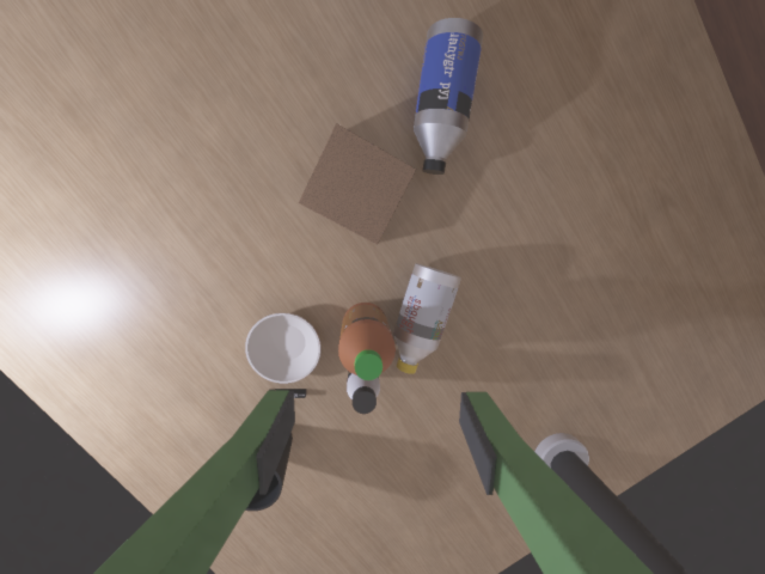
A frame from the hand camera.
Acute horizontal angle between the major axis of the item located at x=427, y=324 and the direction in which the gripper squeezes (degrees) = 74
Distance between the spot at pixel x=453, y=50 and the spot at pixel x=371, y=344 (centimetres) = 36
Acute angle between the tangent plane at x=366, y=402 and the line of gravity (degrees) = 90
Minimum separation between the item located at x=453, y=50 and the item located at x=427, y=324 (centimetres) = 13
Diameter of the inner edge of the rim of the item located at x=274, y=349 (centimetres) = 10
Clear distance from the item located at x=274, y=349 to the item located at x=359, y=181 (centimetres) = 14
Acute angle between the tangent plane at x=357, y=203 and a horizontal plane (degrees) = 0
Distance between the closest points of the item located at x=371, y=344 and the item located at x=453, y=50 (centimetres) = 20
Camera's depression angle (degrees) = 79
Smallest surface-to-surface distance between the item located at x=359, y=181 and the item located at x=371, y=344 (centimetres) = 9
